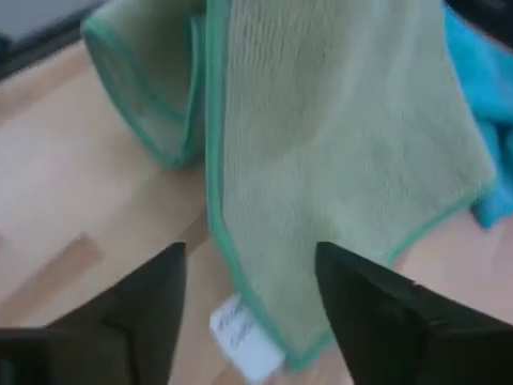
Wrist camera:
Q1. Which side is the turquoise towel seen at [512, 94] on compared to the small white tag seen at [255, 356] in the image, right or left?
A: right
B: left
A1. A: right

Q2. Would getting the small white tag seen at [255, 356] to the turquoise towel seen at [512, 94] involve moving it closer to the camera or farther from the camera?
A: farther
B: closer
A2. A: farther

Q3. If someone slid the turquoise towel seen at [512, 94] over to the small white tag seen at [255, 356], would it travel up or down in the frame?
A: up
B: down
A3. B: down

